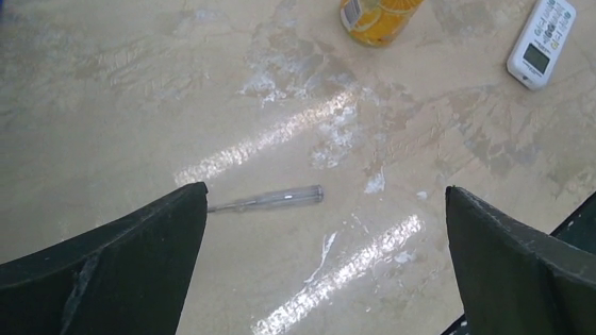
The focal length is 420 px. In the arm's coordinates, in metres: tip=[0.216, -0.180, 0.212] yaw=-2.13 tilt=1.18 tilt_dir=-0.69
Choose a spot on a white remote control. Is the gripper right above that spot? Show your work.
White remote control: pixel (533, 60)
Spot straight below the gripper: (259, 231)
Offset right in the image ≈ 0.279 m
Offset up in the image ≈ 0.184 m
Image right, in the arm's axes = (cos(yaw), sin(yaw)) = (cos(-2.13), sin(-2.13)) = (-0.531, -0.848)
Image up, in the arm's axes = (-sin(yaw), cos(yaw)) = (0.848, -0.531)
Move = offset right × image right + offset up × image up = 0.279 × (-0.531, -0.848) + 0.184 × (0.848, -0.531) = (0.008, -0.334) m
New position = tip + move = (0.216, -0.180) + (0.008, -0.334) = (0.224, -0.514) m
Length of the move = √(0.008² + (-0.334)²) = 0.334 m
Lined up (within 0.02 m)? 0.334 ≥ 0.02, so no
